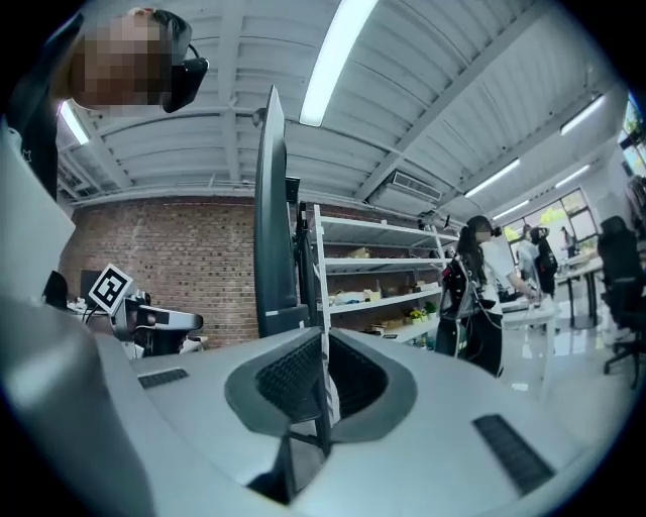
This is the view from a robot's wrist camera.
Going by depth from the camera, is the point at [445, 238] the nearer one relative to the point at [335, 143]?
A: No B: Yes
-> A
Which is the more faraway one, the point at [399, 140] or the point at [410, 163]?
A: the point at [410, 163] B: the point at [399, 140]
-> A
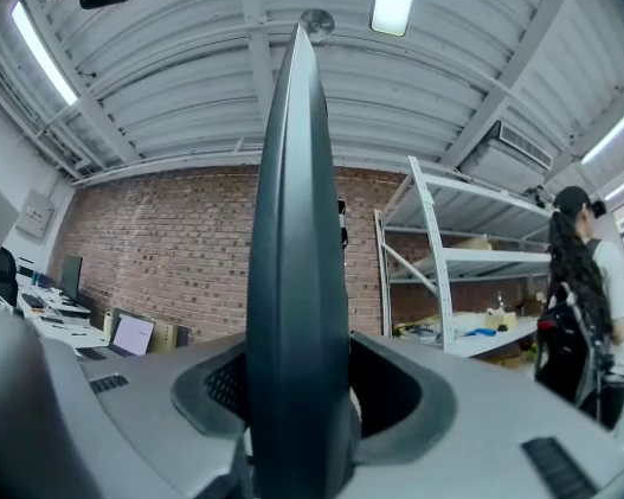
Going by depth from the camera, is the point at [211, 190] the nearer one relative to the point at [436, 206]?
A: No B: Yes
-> A
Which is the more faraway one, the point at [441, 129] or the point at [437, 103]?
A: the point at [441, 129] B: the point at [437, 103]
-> A
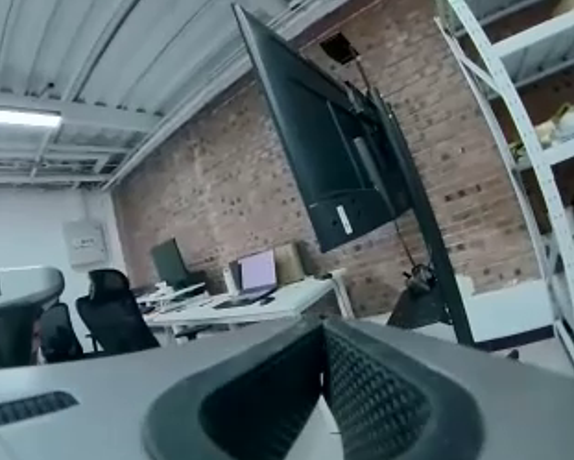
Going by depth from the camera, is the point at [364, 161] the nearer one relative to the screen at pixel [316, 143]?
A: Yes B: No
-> B
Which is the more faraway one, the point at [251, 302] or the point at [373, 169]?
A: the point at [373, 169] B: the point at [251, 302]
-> B
